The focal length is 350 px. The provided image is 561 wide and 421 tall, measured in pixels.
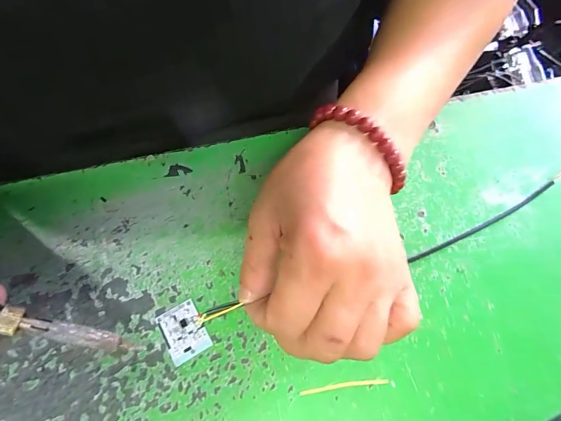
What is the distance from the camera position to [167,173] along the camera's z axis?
0.253 meters

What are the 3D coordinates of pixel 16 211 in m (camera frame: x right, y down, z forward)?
(-0.179, 0.000, 0.237)

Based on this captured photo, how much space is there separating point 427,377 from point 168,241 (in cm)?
18.6

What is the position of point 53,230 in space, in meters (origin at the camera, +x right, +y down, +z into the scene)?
(-0.152, 0.013, 0.235)

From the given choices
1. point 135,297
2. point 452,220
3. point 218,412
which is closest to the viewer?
point 218,412

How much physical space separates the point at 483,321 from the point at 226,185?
19.4 cm

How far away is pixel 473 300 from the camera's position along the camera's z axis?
22.9 cm

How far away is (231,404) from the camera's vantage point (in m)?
0.203

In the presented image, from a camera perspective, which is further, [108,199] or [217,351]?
[108,199]

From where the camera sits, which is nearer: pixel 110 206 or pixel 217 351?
pixel 217 351

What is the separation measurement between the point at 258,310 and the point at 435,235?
142 millimetres

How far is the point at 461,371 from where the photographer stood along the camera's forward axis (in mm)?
216

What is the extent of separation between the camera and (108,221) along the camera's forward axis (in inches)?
9.34

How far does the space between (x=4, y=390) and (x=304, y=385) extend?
174 millimetres

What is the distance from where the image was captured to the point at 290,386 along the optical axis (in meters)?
0.208

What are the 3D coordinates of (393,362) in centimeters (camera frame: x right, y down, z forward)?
(6.9, 9.3, 21.3)

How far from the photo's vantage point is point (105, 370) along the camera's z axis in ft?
0.680

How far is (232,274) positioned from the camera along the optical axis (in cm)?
22.9

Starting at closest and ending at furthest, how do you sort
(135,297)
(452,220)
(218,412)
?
1. (218,412)
2. (135,297)
3. (452,220)

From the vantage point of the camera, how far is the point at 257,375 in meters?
0.209

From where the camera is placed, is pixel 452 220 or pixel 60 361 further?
pixel 452 220

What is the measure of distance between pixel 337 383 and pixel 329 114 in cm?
15.7

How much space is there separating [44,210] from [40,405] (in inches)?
4.78
